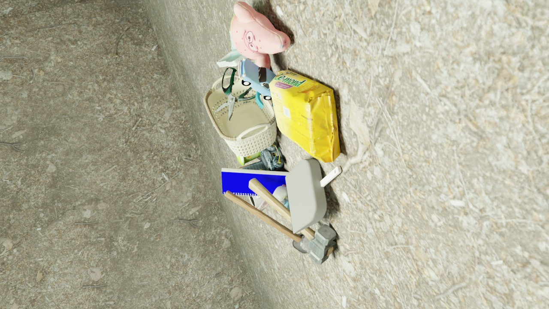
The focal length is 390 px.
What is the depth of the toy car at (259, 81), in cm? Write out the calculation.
Edges: (241, 60), (269, 99)
True span across the line of sight ≈ 11.8 cm
Apparent span = √((269 - 241)² + (99 - 60)²) = 48 px
Depth = focal length × true span / apparent span = 390 × 11.8 / 48 = 95.9 cm
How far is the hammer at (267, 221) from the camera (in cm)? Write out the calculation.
Edges: (224, 193), (305, 252)
True span across the line of sight ≈ 30.5 cm
Apparent span = √((305 - 224)² + (252 - 193)²) = 100 px
Depth = focal length × true span / apparent span = 390 × 30.5 / 100 = 119.0 cm
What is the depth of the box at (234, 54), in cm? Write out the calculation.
Edges: (230, 31), (216, 63)
True span across the line of sight ≈ 10.9 cm
Apparent span = √((230 - 216)² + (63 - 31)²) = 35 px
Depth = focal length × true span / apparent span = 390 × 10.9 / 35 = 121.5 cm
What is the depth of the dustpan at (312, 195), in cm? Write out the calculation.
Edges: (318, 161), (293, 231)
True span across the line of sight ≈ 18.7 cm
Apparent span = √((318 - 293)² + (231 - 161)²) = 74 px
Depth = focal length × true span / apparent span = 390 × 18.7 / 74 = 98.6 cm
